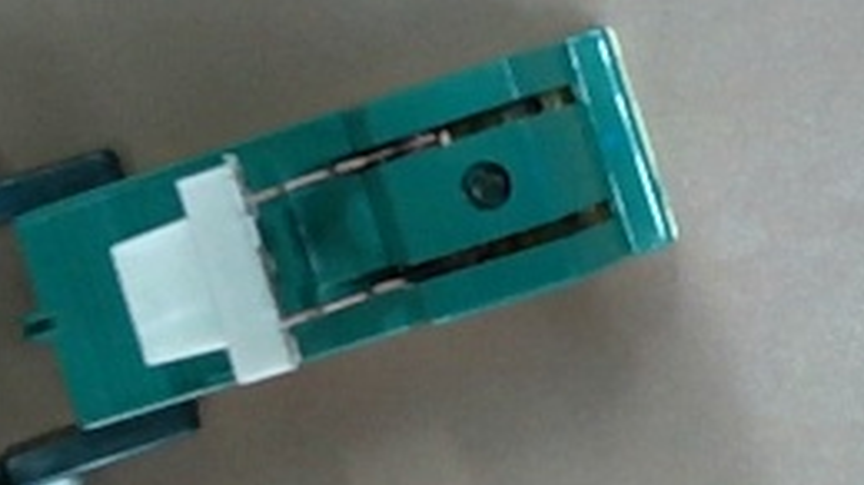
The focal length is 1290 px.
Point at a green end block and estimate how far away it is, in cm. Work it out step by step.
Position in the image: (490, 184)
Edges: (35, 332), (642, 136)
Apparent span = sqrt((642 - 35)^2 + (332 - 136)^2) = 638 px
Real span ≈ 12.3 cm
Distance = focal length * real span / apparent span = 1290 * 12.3 / 638 = 24.9 cm
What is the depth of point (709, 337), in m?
0.27
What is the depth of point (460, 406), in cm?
27.1
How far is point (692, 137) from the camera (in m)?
0.27
